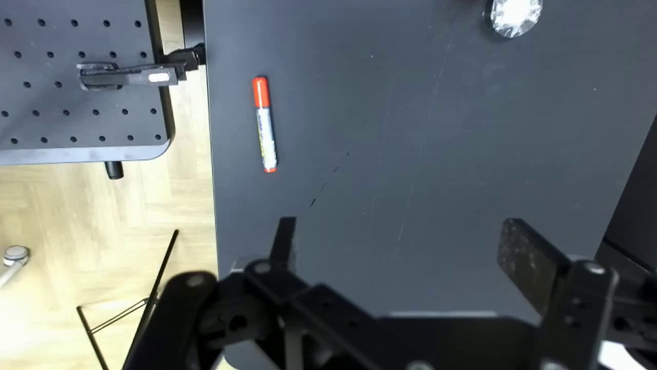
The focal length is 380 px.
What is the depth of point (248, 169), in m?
0.54
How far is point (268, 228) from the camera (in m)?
0.59
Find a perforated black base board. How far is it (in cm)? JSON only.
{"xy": [77, 97], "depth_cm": 40.6}
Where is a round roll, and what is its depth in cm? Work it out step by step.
Position in the image: (515, 17)
Edges: (485, 19), (538, 19)
Size in pixels = 538 - 485 = 53 px
Real size ≈ 6.9 cm
Depth = focal length · real size / size in pixels = 380 · 6.9 / 53 = 49.5 cm
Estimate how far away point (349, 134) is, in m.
0.55
